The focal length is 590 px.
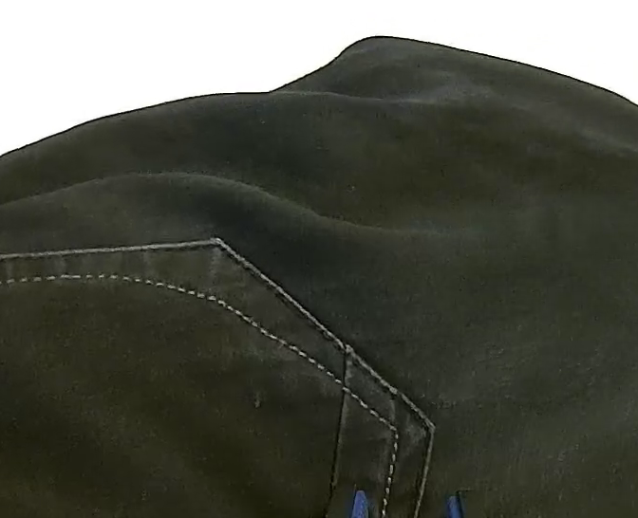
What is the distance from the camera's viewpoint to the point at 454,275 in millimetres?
140

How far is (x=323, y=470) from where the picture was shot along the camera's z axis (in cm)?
11.6

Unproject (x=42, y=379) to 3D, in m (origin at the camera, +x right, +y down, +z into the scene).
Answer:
(-0.062, 0.024, 0.118)

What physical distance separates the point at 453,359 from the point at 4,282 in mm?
110

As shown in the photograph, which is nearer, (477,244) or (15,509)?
(15,509)

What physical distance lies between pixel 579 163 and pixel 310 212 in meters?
0.085

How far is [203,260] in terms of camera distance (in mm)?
137

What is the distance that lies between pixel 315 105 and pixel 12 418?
11.5 cm

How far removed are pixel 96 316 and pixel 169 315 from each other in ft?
0.057

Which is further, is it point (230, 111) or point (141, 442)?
point (230, 111)

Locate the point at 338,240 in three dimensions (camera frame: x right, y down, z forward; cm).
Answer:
(0.5, -0.4, 14.0)

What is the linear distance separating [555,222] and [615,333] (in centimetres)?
3.5

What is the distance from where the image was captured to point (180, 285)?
0.134 metres

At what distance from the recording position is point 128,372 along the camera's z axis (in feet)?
0.399

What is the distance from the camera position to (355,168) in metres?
0.159

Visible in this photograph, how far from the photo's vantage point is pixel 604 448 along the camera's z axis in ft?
0.394

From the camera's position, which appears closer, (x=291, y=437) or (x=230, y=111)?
(x=291, y=437)

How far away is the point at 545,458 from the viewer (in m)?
0.118

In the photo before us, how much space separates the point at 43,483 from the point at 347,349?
7.4 centimetres

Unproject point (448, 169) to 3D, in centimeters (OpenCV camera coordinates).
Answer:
(3.5, -2.6, 16.1)

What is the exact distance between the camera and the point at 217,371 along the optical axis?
0.125 metres
